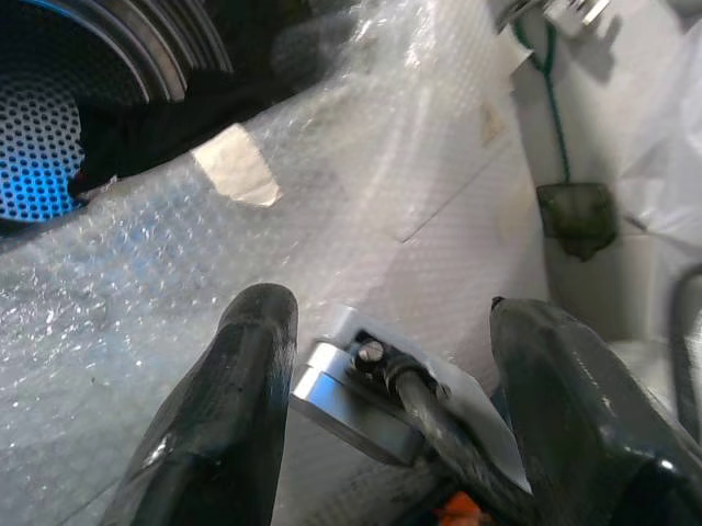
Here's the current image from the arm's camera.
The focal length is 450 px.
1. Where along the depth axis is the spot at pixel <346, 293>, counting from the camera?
Around 29 centimetres
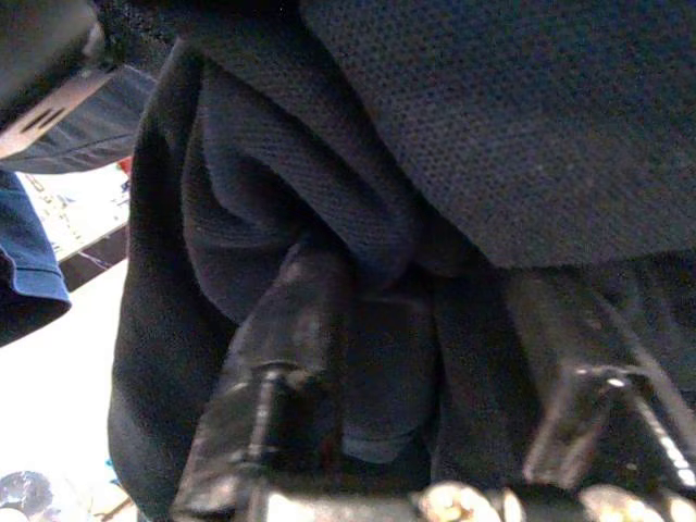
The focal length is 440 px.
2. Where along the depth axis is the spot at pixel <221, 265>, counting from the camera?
Around 10 centimetres
